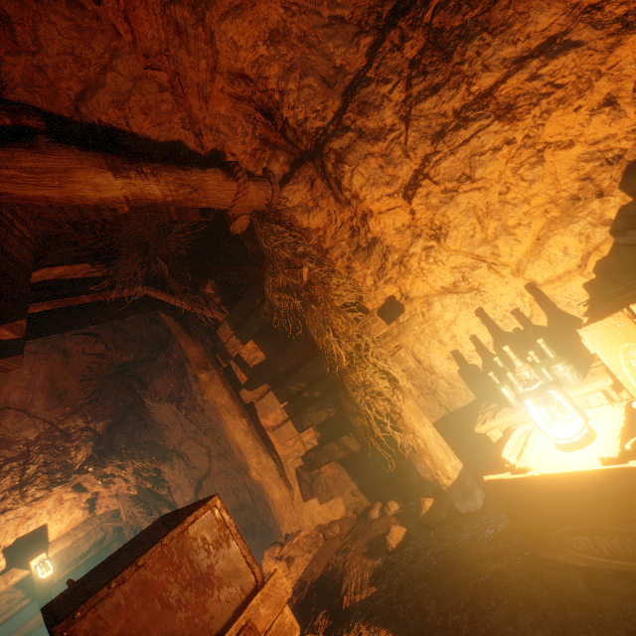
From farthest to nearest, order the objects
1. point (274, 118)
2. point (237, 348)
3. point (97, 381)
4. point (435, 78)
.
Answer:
point (97, 381) → point (237, 348) → point (274, 118) → point (435, 78)

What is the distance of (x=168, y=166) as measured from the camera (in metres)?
2.52

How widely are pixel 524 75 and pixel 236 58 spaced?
7.32 ft

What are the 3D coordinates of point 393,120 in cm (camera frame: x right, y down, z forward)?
(69, -182, 294)

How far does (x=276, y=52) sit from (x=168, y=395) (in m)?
6.25

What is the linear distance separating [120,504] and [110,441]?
2.12 m

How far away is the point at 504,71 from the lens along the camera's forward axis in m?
2.43

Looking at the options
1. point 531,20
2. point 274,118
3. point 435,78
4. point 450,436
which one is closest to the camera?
point 531,20

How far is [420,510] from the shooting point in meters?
3.17

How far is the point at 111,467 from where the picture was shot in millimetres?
7707

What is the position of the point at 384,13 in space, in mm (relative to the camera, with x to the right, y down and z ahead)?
(569, -2623, 2738)

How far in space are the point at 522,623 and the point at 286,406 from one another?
3223 millimetres

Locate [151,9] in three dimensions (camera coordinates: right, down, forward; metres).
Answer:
(-1.13, -2.10, 2.16)

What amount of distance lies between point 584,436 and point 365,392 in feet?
5.66

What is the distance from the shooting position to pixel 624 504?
1.61 metres

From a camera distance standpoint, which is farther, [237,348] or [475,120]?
[237,348]

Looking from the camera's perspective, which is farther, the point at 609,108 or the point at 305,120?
the point at 305,120

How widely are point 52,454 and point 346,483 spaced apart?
5.77m

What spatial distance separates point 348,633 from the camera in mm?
2441

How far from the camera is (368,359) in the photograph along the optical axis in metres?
3.18

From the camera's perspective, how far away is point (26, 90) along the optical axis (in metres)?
2.19

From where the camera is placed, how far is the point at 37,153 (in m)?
1.87

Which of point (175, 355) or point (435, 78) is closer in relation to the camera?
point (435, 78)
